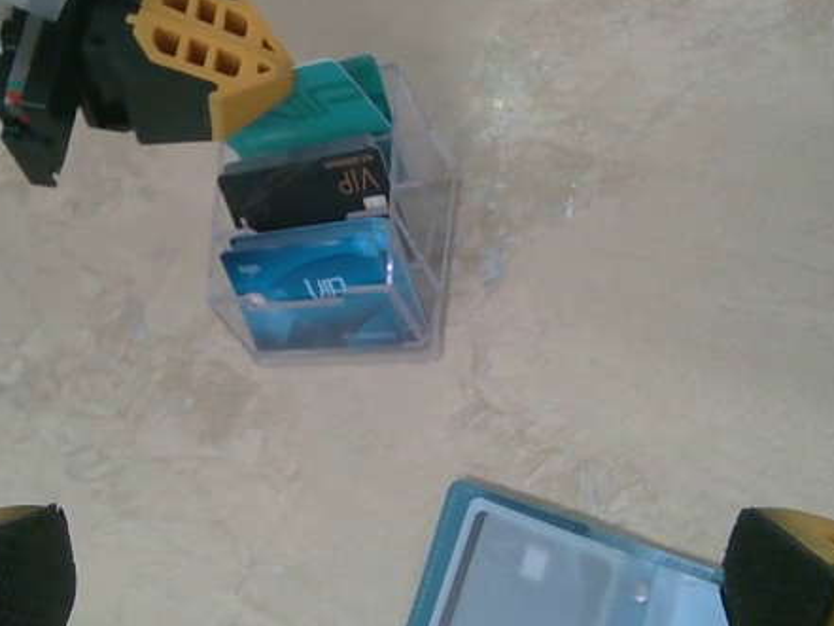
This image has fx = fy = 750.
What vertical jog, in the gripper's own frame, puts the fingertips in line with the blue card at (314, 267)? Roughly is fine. down 8 cm
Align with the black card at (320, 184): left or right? left
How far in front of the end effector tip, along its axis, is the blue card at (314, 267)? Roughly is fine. 23 cm
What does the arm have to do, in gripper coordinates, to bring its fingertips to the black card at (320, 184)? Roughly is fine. left 3 cm; down 4 cm; forward 25 cm
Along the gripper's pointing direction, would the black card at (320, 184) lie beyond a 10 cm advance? yes
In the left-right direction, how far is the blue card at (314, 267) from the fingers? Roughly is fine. left 4 cm
